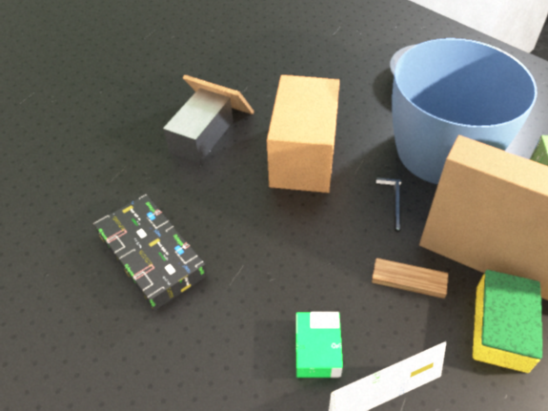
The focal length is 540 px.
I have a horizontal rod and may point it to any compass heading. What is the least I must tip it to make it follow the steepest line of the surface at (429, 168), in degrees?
76
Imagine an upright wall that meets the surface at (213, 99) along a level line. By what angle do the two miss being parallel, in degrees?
90
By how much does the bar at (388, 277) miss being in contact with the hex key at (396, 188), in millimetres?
49
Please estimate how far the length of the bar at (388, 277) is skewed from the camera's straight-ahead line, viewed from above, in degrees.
72
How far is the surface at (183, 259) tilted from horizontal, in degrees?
0
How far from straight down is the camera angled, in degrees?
38
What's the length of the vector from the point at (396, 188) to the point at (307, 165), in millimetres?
124
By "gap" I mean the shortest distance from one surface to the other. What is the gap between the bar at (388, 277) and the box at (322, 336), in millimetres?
65
